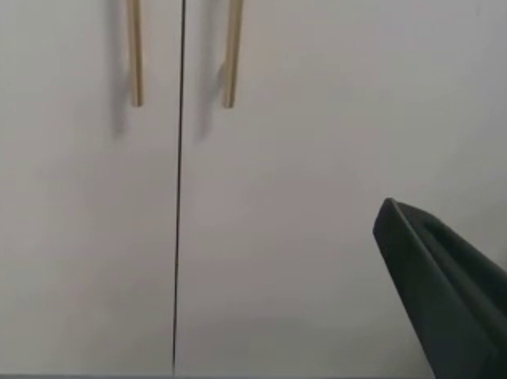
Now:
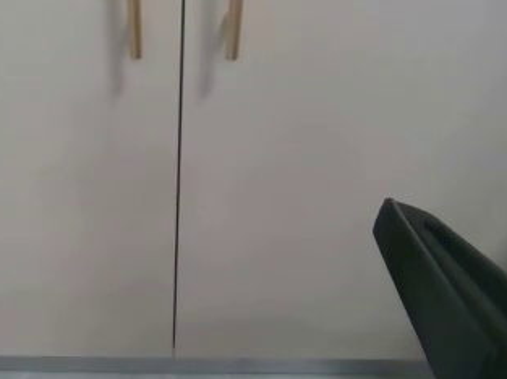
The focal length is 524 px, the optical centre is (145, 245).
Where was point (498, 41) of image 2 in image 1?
[481, 88]
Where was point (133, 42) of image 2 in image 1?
[135, 91]
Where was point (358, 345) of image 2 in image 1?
[352, 365]
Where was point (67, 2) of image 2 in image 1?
[72, 53]
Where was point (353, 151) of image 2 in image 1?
[345, 187]
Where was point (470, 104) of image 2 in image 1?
[456, 145]
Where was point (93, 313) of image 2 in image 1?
[95, 335]
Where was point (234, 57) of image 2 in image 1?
[230, 105]
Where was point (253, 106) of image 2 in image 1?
[249, 146]
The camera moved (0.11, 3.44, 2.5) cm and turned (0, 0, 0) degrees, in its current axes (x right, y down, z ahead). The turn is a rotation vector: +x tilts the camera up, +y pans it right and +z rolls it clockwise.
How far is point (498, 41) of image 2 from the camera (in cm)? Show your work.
Same point in image 1: (481, 88)
Lens distortion: too large to triangulate
Depth by eye ~ 45.4 cm
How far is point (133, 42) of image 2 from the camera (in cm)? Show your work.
Same point in image 1: (135, 91)
Lens distortion: small
Corrected for the turn = (135, 91) rotated by (0, 0, 0) degrees = (135, 91)
Disparity in y = 91 - 42 = 49 px
Pixels from centre = 91 - 245 = -154 px
Depth = (focal length * move down - pixels from centre * move ahead) / disparity = (524 * 3.44 - (-154) * 2.5) / 49 = (1802.56 - (-385)) / 49 = 2187.56 / 49 = 44.6 cm
